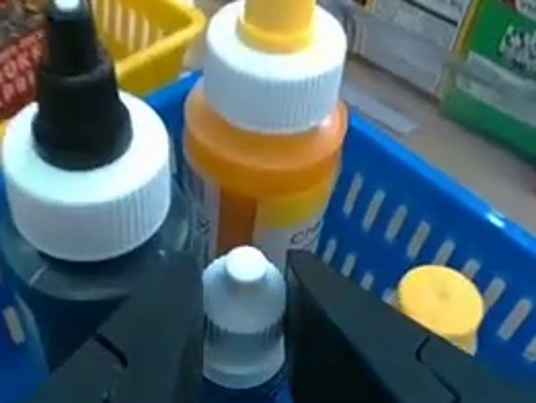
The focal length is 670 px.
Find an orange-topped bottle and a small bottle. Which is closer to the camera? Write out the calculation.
Orange-topped bottle: pixel (265, 112), depth: about 12.3 cm
Small bottle: pixel (97, 221), depth: about 9.9 cm
Comparison: 9.9 < 12.3
Answer: small bottle
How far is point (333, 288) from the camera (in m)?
0.088
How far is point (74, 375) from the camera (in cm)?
6.7
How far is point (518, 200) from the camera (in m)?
0.229
